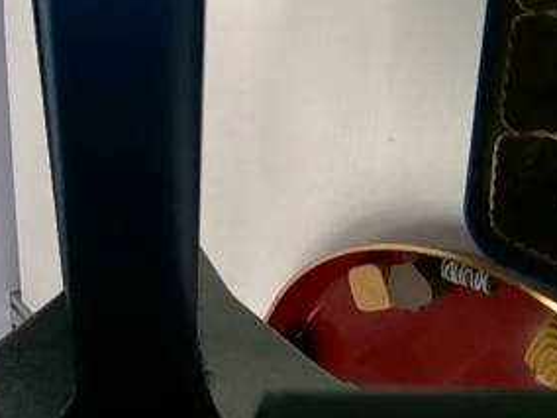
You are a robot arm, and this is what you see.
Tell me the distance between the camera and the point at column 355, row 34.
About 393 millimeters.
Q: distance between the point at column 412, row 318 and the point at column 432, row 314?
14 millimeters
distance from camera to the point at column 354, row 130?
Looks like 411 millimeters.
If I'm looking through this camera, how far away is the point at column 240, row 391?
About 74 millimeters from the camera.
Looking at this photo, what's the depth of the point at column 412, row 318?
I'd say 409 millimeters.
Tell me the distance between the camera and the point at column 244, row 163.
Roughly 490 millimeters.
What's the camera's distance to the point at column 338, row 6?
Approximately 397 millimeters.
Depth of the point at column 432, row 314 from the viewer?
Around 398 millimeters.
